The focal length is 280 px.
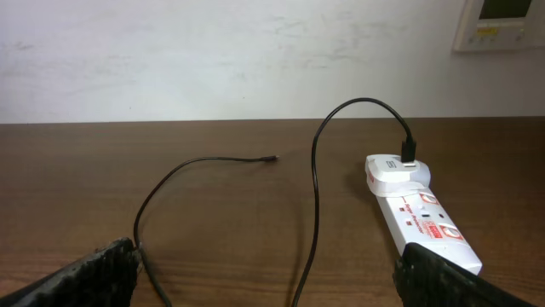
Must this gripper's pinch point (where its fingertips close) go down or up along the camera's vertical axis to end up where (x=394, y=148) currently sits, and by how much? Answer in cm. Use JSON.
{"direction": "up", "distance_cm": 4.2}

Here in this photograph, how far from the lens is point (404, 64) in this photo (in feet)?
1.824

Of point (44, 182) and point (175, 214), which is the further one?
point (44, 182)

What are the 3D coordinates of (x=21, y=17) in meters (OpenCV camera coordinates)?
(-0.493, -0.269, 0.546)

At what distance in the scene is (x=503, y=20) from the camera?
497mm

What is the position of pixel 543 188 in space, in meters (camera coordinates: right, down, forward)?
(0.382, 0.050, 0.383)

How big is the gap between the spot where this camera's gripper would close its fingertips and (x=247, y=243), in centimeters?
23.5

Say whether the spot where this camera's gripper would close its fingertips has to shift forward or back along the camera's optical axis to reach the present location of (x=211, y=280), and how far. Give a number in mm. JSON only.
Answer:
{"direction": "forward", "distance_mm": 183}

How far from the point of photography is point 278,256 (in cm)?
30.1

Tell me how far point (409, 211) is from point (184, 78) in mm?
495

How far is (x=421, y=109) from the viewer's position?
0.600 metres

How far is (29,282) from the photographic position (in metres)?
0.282

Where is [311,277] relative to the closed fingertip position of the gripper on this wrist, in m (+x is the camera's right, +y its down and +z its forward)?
(0.042, 0.090, 0.182)

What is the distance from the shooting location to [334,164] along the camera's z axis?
0.457m

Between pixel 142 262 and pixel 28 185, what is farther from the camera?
pixel 28 185

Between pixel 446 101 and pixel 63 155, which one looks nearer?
pixel 63 155

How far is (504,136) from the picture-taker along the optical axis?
519 millimetres

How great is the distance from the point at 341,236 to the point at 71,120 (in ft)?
2.188

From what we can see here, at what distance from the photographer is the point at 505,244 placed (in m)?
0.302

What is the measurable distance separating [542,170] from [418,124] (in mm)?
209

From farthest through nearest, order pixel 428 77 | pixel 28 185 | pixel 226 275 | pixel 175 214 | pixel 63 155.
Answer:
pixel 428 77, pixel 63 155, pixel 28 185, pixel 175 214, pixel 226 275

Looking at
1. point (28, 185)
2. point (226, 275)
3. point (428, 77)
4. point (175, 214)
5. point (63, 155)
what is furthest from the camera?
point (428, 77)

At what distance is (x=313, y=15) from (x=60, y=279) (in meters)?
0.557

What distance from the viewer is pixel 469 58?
0.543 meters

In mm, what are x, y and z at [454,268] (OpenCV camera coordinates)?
(49, 30, 72)

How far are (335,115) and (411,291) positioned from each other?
0.552 metres

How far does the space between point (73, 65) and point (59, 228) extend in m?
0.401
